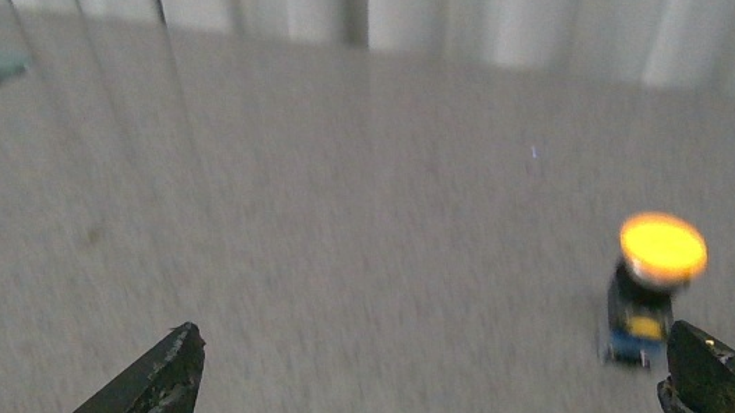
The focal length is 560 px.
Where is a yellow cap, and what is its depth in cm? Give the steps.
Position in the image: (663, 247)
Endpoints: (622, 248), (706, 248)
Apparent size = 706 - 622 = 84 px
True size ≈ 3.8 cm
Depth = focal length * true size / apparent size = 560 * 3.8 / 84 = 25.3 cm
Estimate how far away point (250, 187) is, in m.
0.43
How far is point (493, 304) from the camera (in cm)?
32.8
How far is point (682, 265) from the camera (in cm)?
24.6
